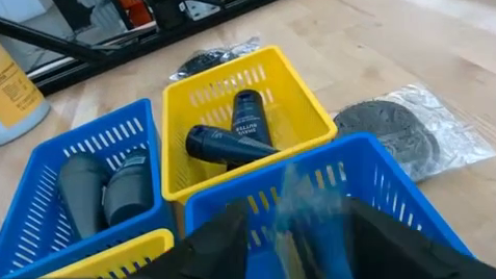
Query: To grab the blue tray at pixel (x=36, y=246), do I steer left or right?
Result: My answer: left.
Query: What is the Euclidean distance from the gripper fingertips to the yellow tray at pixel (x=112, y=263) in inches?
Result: 5 inches away.
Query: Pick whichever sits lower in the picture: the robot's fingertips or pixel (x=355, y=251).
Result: Pixel (x=355, y=251) is lower in the picture.
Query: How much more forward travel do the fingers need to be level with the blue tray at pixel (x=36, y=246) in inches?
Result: Roughly 4 inches ahead of the tips.
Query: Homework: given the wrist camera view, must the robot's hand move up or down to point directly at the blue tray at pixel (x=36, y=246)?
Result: Should be down.
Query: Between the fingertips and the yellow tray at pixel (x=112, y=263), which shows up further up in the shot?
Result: The fingertips are further up in the shot.
